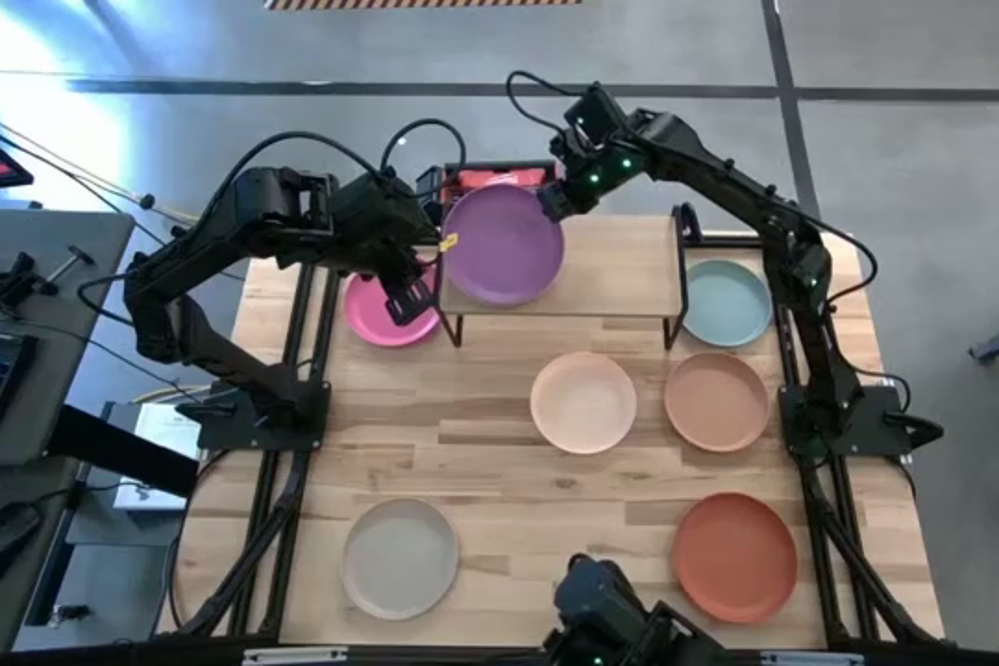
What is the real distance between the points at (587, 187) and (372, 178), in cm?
39.3
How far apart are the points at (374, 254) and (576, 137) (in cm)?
38.6
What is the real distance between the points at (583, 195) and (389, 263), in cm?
33.3
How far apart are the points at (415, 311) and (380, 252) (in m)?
0.08
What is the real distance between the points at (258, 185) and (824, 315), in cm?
72.0
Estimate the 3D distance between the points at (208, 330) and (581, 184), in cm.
54.3
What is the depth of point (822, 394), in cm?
90.3
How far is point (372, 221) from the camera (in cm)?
57.6
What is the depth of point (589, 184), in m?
0.87
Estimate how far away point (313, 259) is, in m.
0.60
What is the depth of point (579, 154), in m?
0.86
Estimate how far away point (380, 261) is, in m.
0.68
